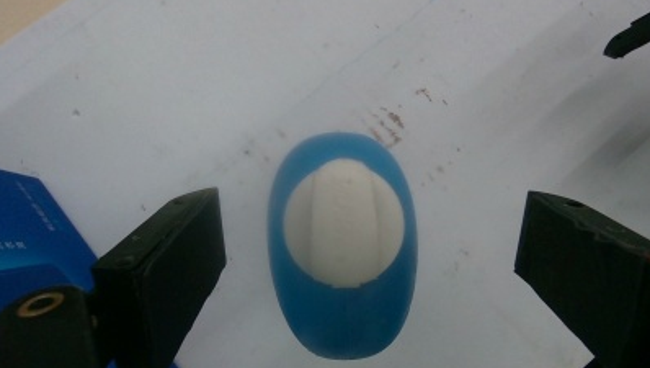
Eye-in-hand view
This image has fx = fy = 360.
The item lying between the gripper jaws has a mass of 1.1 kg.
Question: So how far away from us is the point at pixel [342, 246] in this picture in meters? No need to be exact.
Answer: around 0.09 metres

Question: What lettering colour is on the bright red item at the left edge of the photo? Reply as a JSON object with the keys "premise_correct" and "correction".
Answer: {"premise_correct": false, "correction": "The item at the left edge is blue, not red; its lettering is pale."}

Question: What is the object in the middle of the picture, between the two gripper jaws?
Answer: A blue oval object with a round white top

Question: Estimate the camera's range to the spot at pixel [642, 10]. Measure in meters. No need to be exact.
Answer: around 0.30 metres

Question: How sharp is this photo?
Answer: The photo is a little soft and grainy, but the main shapes are still clear.

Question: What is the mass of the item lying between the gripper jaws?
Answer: The item between the gripper jaws has a mass of 1.1 kg.

